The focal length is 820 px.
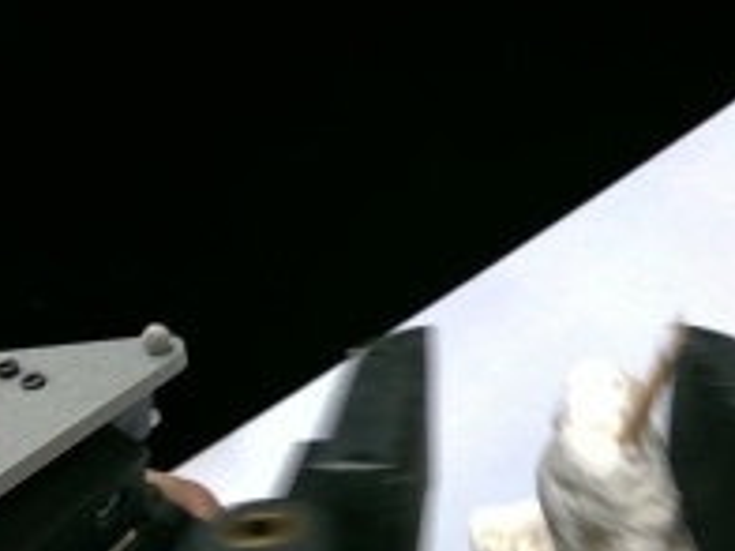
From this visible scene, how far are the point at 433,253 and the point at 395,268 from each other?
6.5cm

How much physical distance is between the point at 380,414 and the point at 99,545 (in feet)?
0.361

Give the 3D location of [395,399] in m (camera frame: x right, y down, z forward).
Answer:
(0.003, 0.014, 0.092)

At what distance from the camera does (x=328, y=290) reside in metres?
1.267

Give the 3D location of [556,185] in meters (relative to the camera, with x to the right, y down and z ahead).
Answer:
(0.311, -0.147, 1.317)

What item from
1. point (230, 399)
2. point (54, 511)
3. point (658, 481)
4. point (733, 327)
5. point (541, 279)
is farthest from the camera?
point (230, 399)

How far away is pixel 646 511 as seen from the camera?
8.8 cm

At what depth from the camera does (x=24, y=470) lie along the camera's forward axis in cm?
15.5

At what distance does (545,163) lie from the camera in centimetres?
130.1

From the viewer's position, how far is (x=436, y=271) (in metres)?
1.304

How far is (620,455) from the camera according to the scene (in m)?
0.090

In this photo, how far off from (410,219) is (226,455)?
2.725 ft

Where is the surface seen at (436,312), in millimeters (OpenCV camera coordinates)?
(43, 23, 494)

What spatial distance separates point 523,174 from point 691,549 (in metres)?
1.246

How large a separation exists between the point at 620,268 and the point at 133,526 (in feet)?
1.018

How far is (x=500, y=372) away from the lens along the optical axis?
0.399m

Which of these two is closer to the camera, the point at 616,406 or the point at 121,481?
the point at 616,406

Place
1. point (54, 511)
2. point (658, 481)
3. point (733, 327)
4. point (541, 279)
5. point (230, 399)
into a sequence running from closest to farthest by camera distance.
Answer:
point (658, 481)
point (54, 511)
point (733, 327)
point (541, 279)
point (230, 399)

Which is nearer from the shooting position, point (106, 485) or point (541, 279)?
point (106, 485)

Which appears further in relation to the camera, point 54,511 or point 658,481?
point 54,511

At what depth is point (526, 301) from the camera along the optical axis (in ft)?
1.464

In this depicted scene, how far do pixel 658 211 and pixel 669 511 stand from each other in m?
0.396

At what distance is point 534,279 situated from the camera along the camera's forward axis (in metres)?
0.465
